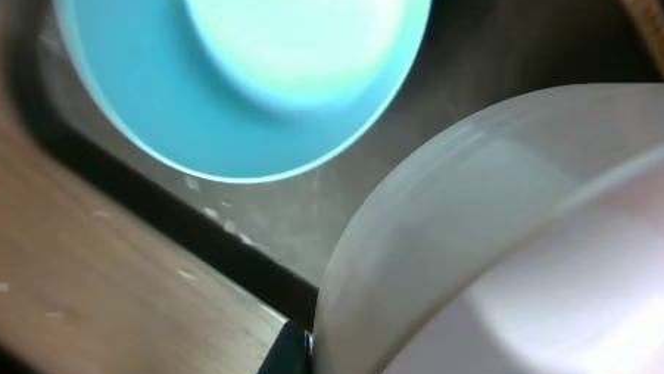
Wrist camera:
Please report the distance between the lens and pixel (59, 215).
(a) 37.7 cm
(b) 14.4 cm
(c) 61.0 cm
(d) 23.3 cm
d
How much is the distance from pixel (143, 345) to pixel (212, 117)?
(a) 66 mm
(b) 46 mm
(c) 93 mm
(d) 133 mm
d
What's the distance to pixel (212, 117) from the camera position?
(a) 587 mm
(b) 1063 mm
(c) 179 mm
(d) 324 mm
c
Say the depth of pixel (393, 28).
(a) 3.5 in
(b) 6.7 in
b
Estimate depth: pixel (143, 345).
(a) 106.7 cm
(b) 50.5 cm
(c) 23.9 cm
c
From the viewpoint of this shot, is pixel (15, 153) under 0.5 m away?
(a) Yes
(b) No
a
